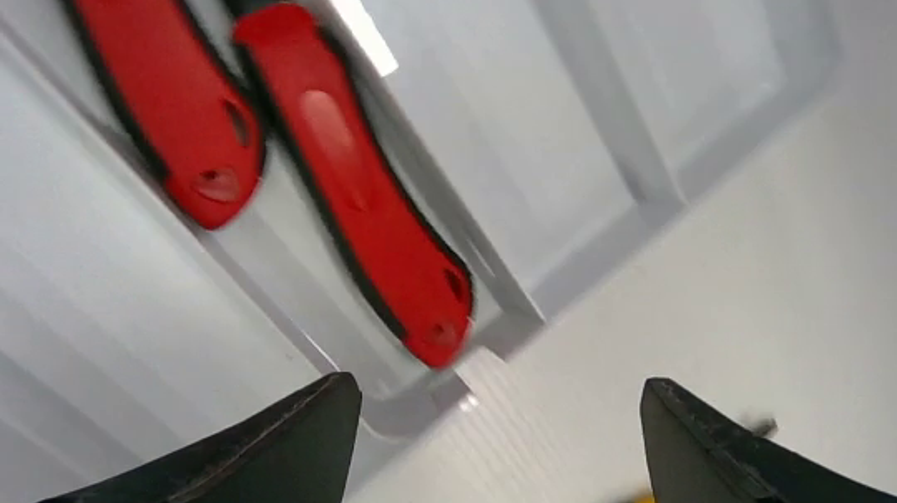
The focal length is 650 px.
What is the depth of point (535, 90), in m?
0.28
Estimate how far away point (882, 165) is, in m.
0.39
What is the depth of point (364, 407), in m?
0.28
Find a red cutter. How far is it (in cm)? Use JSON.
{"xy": [186, 113], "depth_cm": 20.9}
